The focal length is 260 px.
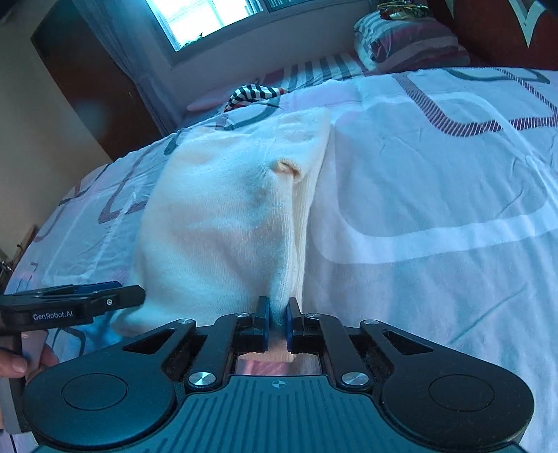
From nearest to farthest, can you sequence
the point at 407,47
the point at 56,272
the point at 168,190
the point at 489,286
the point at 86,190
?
1. the point at 489,286
2. the point at 168,190
3. the point at 56,272
4. the point at 86,190
5. the point at 407,47

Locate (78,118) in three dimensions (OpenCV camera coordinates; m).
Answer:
(-2.066, -1.255, 1.868)

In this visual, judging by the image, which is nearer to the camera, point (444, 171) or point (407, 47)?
point (444, 171)

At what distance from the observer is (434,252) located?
0.152m

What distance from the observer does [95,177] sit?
61.6cm

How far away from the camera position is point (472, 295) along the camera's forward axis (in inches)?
4.88

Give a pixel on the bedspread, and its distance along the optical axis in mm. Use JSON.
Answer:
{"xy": [436, 195], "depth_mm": 178}

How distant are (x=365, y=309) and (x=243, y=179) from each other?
0.132m

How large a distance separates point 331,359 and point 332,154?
0.742 feet

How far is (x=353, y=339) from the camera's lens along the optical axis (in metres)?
0.080

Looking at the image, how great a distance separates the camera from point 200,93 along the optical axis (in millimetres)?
1752

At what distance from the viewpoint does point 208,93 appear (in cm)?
167.6

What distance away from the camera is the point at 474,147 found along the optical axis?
0.190m

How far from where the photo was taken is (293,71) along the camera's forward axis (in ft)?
4.679

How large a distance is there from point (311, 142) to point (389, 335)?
189 mm

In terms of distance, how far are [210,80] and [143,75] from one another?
1.799 ft

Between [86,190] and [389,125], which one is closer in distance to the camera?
[389,125]

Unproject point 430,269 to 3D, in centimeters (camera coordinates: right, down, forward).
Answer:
(9.7, 1.8, 14.6)
